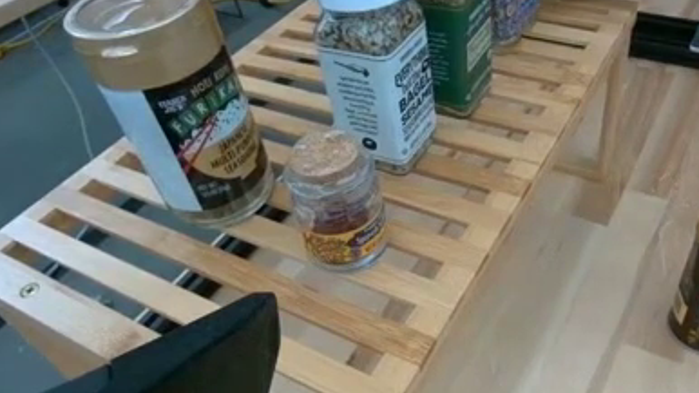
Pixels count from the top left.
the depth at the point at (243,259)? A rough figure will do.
roughly 300 mm

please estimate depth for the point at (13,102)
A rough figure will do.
roughly 2372 mm

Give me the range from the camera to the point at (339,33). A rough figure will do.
roughly 279 mm

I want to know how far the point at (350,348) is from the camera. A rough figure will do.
roughly 260 mm

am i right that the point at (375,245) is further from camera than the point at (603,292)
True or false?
false

